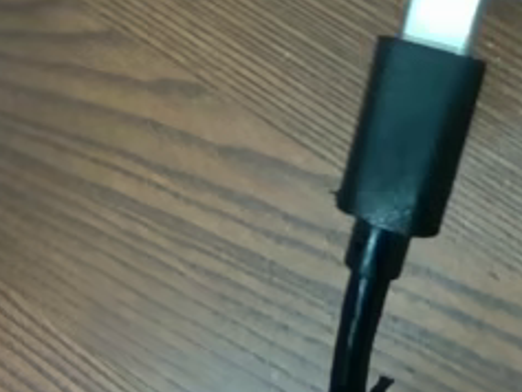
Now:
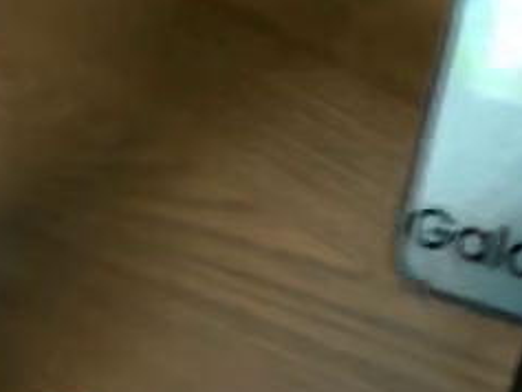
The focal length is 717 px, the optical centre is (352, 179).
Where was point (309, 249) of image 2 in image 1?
[269, 144]
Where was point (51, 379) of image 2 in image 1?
out of view
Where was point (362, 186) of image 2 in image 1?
[340, 64]
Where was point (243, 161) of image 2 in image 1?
[189, 27]
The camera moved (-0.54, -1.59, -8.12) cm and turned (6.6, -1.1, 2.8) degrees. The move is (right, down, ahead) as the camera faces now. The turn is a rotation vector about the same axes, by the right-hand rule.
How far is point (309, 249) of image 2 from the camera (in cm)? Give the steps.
Match in image 1: (269, 144)
Lens distortion: small
With the camera's turn undone = (269, 144) rotated by (-6.6, 1.1, -2.8) degrees = (283, 230)
Disparity in x = 283 - 309 = -26 px
Pixels from centre = 283 - 352 = -69 px
Depth = (focal length * move right - pixels from centre * move ahead) / disparity = (717 * (-0.54) - (-69) * (-8.12)) / (-26) = (-387.18 - 560.28) / (-26) = -947.46 / (-26) = 36.4 cm
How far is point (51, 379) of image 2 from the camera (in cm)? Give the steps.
Match in image 1: out of view, so can't triangulate
Estimated depth ≈ 39.1 cm
